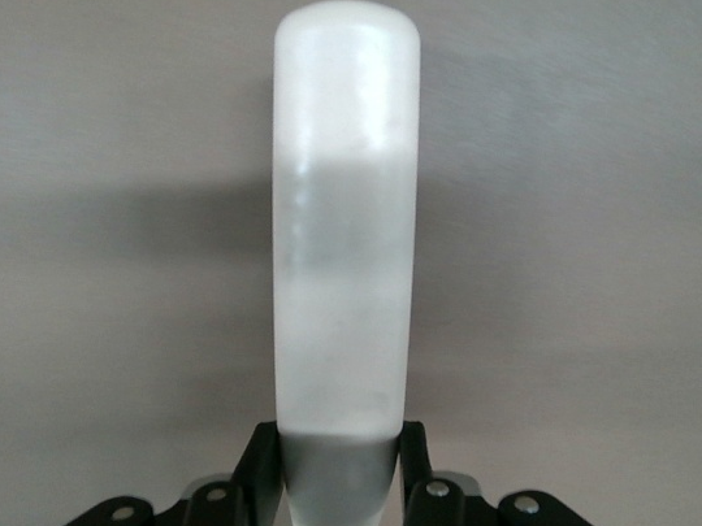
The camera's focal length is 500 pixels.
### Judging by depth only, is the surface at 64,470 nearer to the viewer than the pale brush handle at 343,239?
no

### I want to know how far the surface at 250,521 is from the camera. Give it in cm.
12.2 centimetres

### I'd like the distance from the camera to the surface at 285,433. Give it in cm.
13.9 centimetres

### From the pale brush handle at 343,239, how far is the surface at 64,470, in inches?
7.7 inches

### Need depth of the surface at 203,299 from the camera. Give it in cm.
20.8 centimetres

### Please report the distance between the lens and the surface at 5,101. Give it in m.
0.199 metres

